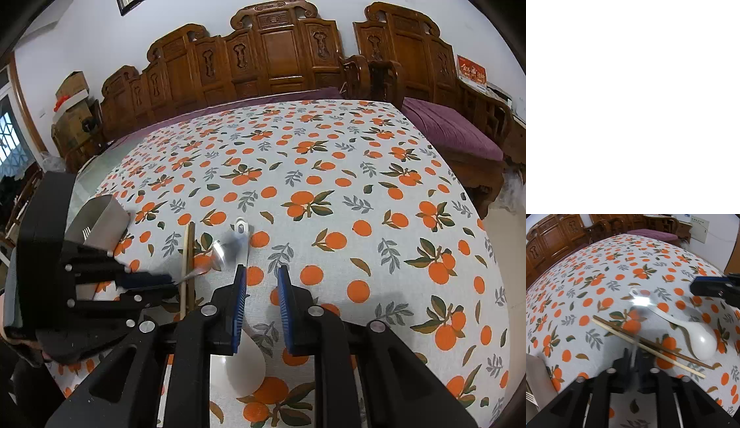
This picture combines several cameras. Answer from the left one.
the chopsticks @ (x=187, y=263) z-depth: 0.210 m
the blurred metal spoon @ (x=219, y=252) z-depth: 0.193 m
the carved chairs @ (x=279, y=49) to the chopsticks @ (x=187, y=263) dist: 1.232 m
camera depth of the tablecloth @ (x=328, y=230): 0.202 m
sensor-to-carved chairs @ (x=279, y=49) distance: 0.848 m
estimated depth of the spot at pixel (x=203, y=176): 0.324 m
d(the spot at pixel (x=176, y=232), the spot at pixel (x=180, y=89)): 1.354 m
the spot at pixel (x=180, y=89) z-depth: 1.109 m
